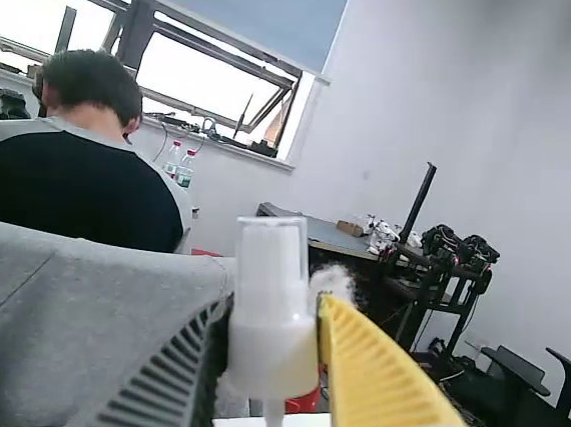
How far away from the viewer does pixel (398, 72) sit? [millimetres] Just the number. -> 2099
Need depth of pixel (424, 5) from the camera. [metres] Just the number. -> 2.073
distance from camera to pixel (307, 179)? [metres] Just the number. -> 2.044
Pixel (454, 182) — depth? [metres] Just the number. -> 2.376
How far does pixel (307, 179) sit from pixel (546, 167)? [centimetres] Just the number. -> 110.4
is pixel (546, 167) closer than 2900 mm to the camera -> yes
